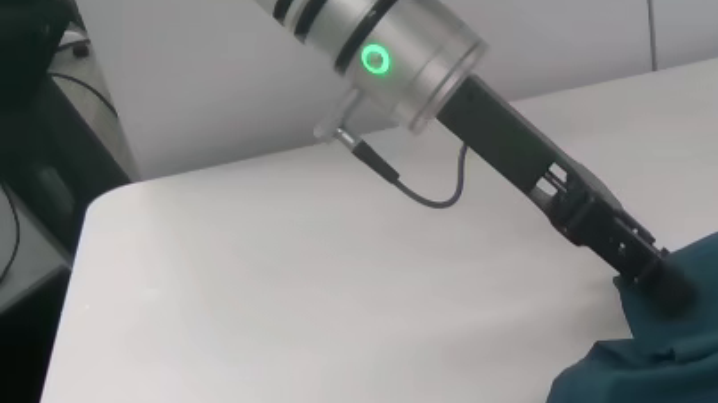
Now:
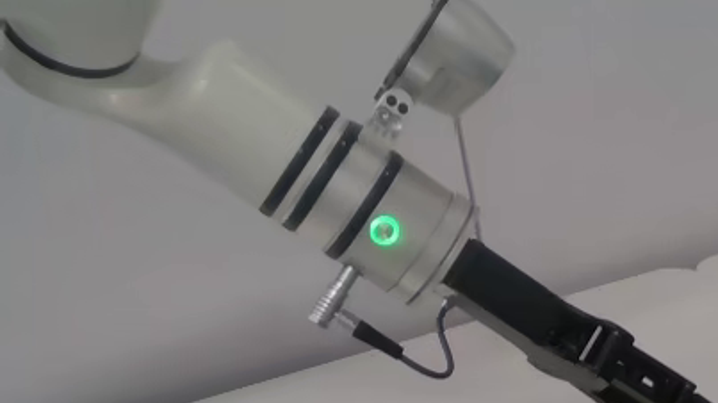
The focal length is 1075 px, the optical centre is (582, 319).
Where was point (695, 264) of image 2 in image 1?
out of view
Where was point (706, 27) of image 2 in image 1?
out of view
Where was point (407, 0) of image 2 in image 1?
out of view
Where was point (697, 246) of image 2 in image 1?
out of view
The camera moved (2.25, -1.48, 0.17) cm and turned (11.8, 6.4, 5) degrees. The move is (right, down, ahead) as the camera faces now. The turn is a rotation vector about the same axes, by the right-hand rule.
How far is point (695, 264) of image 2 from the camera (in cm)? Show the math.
Same point in image 1: out of view, so can't triangulate
Depth by eye ≈ 91.4 cm
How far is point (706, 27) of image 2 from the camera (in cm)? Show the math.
Same point in image 1: out of view, so can't triangulate
Depth by eye ≈ 83.6 cm
